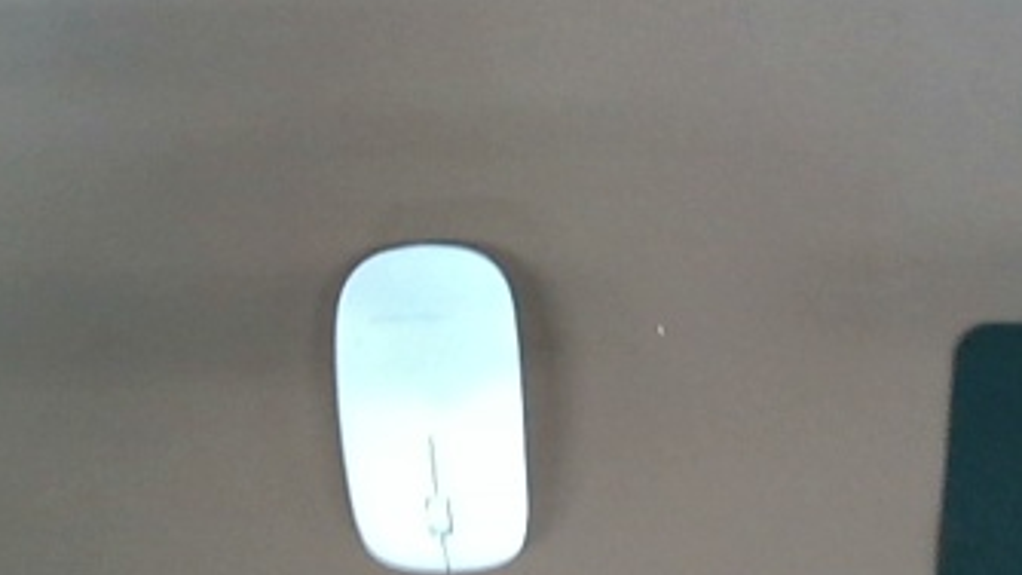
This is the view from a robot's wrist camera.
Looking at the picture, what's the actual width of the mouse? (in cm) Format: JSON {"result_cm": 5.9}
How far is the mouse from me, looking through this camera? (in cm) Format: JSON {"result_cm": 37.5}
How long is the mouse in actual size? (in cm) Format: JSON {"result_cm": 11.0}
